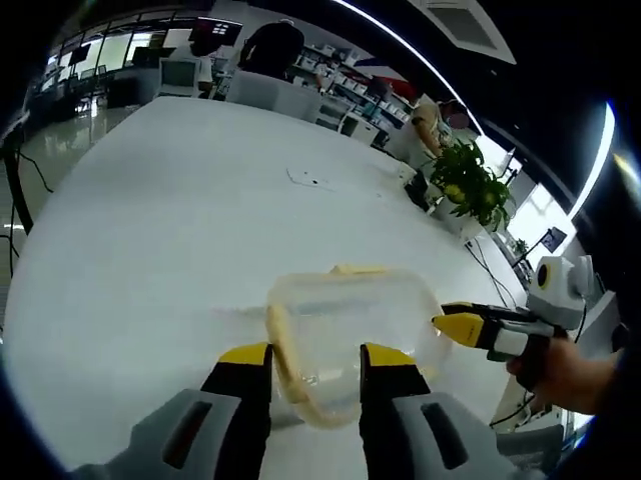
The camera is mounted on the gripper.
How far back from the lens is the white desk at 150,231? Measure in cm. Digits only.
18.6
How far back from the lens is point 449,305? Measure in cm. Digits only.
19.4
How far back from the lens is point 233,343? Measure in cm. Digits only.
16.0
